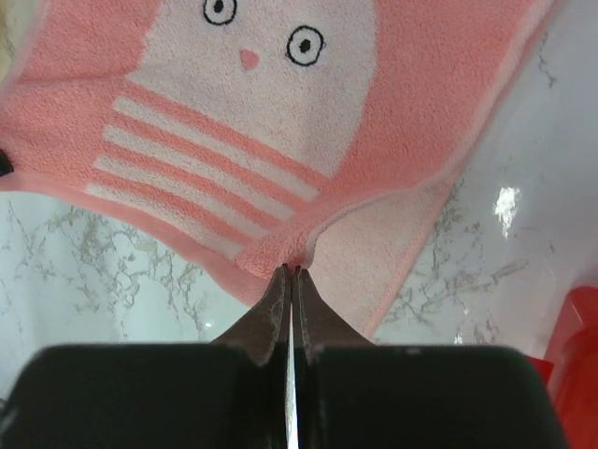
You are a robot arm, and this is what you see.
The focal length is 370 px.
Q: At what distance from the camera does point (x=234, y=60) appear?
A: 20 centimetres
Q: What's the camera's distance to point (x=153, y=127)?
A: 22 centimetres
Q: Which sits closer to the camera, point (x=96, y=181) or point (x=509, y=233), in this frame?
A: point (x=509, y=233)
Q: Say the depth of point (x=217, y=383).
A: 3 centimetres
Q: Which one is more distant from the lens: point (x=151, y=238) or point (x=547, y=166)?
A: point (x=151, y=238)
